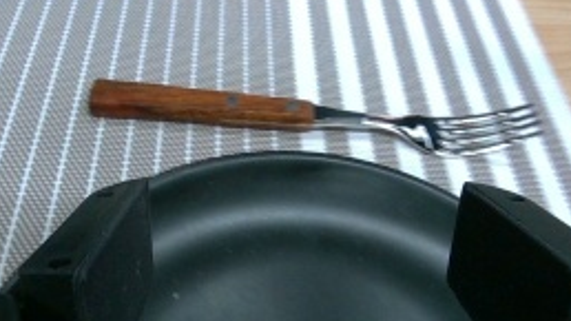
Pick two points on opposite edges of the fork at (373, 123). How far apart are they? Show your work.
Real size ~ 21.7 cm
Opposite edges: (91, 107), (537, 133)
Apparent size = sqrt((537 - 91)**2 + (133 - 107)**2) = 447 px
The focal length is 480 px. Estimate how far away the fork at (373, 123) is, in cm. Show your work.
Depth = focal length * real size / apparent size = 480 * 21.7 / 447 = 23.3 cm
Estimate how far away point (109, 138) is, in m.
0.208
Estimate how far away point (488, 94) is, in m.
0.254
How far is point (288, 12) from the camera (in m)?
0.268
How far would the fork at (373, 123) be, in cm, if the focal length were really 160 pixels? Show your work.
Depth = focal length * real size / apparent size = 160 * 21.7 / 447 = 7.8 cm
